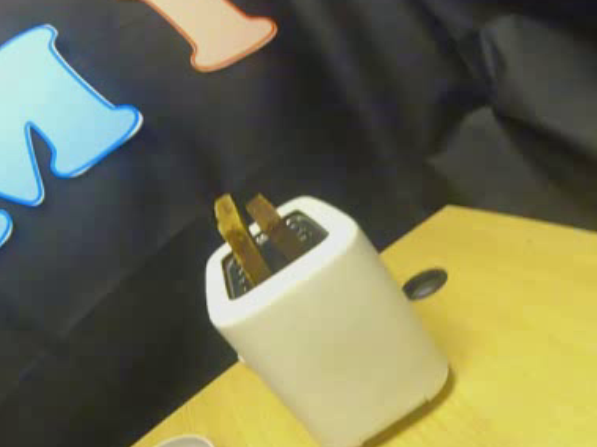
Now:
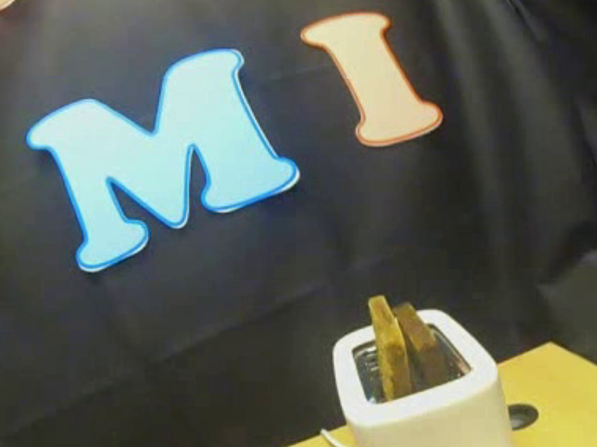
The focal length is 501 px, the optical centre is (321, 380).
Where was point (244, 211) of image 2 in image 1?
[98, 167]
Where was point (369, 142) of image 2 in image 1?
[207, 68]
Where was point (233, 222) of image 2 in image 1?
[91, 181]
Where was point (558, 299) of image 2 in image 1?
[449, 166]
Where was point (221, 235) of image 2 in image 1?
[83, 197]
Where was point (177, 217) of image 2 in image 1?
[34, 195]
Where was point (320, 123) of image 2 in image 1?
[151, 65]
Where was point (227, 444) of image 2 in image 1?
[159, 402]
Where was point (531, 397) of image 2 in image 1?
[437, 261]
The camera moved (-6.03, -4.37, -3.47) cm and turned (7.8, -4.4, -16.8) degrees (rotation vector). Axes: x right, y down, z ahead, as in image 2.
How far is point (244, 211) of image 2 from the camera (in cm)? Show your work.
Same point in image 1: (98, 167)
Lens distortion: too large to triangulate
Estimated depth ≈ 73.1 cm
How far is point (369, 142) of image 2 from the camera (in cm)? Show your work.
Same point in image 1: (207, 68)
Lens distortion: too large to triangulate
Estimated depth ≈ 73.9 cm
